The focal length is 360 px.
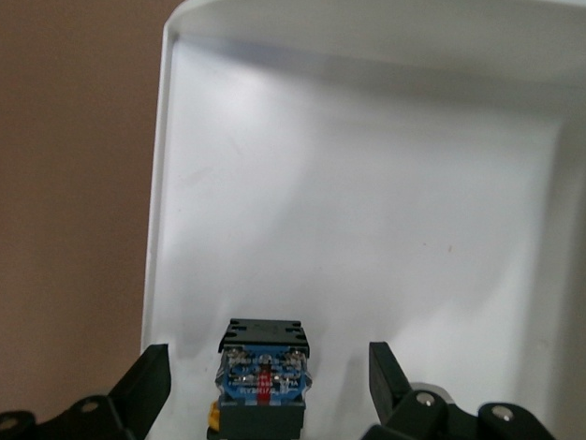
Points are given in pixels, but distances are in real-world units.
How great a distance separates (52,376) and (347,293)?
197 mm

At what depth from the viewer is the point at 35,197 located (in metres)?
0.222

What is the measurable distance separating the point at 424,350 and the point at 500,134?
0.353 feet

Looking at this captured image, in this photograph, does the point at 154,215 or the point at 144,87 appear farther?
the point at 144,87

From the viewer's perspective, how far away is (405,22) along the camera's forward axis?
0.131 metres

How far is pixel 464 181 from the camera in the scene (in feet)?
0.547

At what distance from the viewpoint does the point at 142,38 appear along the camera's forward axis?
221 mm

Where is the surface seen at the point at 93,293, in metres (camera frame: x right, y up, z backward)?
(-0.126, -0.046, -0.227)

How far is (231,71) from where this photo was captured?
0.512ft

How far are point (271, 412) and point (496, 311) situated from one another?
0.116 meters

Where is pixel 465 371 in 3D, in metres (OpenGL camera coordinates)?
(0.084, -0.074, -0.175)

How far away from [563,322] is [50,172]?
0.974 ft

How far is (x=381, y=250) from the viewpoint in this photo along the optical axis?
0.167 meters

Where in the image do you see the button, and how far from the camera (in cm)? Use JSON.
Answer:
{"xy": [264, 378], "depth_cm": 13.7}

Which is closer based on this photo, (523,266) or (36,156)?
(523,266)

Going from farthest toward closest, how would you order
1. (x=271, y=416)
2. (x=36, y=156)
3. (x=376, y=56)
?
(x=36, y=156) → (x=376, y=56) → (x=271, y=416)

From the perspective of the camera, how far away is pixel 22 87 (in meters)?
0.217

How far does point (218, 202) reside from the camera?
160mm
